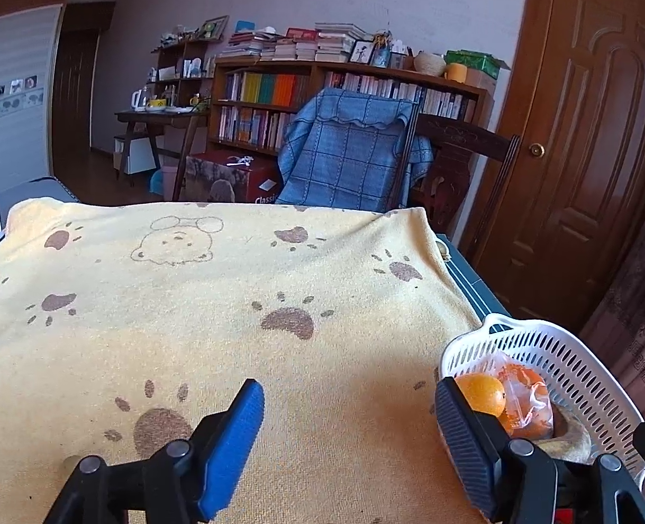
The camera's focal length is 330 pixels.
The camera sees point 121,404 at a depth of one hundred eighty-three millimetres.
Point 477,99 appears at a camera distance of one thousand sixty-three millimetres.
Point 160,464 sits sixty-two millimetres from the camera.
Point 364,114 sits one thousand one hundred seventy-four millimetres from the camera.
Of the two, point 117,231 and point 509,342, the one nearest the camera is point 509,342.
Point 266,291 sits three hundred eleven millimetres from the camera.
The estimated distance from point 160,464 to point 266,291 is two hundred fifty-one millimetres.
